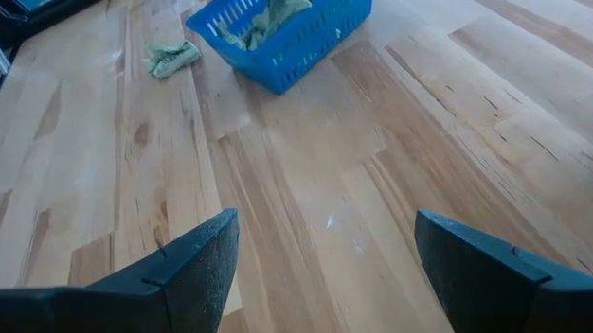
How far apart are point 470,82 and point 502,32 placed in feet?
0.197

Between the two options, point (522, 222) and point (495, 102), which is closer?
point (522, 222)

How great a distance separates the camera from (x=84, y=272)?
0.239m

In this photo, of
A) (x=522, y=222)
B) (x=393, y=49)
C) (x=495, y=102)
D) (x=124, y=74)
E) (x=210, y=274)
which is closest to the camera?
(x=210, y=274)

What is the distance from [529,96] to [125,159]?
340 millimetres

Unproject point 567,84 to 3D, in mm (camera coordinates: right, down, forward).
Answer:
(179, -54, 197)

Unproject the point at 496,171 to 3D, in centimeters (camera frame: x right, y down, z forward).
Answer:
(12.0, 0.3, 18.1)

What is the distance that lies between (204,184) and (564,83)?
0.266 metres

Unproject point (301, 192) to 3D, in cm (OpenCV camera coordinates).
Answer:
(0.4, 1.8, 21.6)

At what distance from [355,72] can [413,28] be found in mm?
69

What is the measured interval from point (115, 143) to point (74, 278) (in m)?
0.139

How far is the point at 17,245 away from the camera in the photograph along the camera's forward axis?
28.0 centimetres

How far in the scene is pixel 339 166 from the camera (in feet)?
0.717

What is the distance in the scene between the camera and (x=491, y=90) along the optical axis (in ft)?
0.700

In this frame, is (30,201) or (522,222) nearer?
(522,222)

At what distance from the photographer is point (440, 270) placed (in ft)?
0.295

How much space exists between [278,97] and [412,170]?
0.139 meters

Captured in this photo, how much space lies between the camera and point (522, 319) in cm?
6.1

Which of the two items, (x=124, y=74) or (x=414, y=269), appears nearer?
(x=414, y=269)

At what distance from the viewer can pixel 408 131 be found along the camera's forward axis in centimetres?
21.6

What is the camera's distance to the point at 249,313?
0.595 feet

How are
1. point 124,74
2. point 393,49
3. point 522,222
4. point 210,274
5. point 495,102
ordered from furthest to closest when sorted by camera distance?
1. point 124,74
2. point 393,49
3. point 495,102
4. point 522,222
5. point 210,274

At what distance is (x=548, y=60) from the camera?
0.695ft
